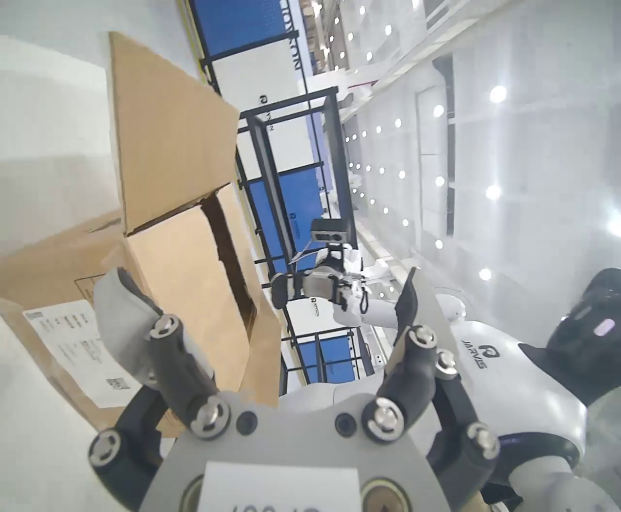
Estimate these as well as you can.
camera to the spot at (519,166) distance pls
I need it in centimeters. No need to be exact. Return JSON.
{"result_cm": 357}
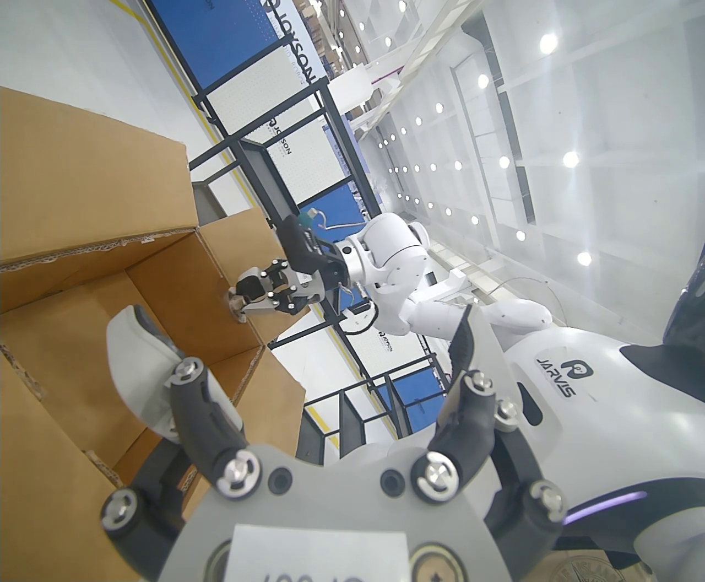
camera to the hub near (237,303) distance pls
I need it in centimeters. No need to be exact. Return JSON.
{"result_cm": 38}
